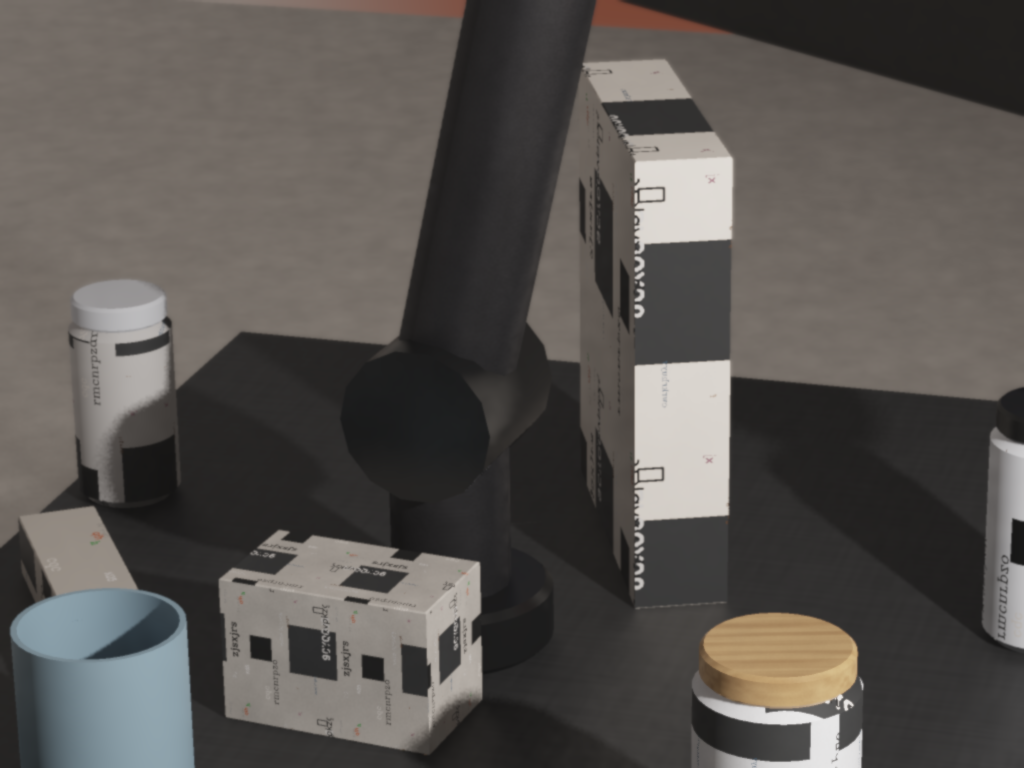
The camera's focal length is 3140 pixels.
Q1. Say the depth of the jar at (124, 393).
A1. Approx. 6.1 ft.

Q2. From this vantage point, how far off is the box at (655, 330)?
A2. Approx. 5.5 ft.

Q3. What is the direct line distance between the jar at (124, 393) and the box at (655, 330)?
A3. Approx. 1.2 ft.

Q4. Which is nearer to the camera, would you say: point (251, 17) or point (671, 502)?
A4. Point (671, 502).

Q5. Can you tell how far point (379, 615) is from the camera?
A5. Approx. 5.1 ft.

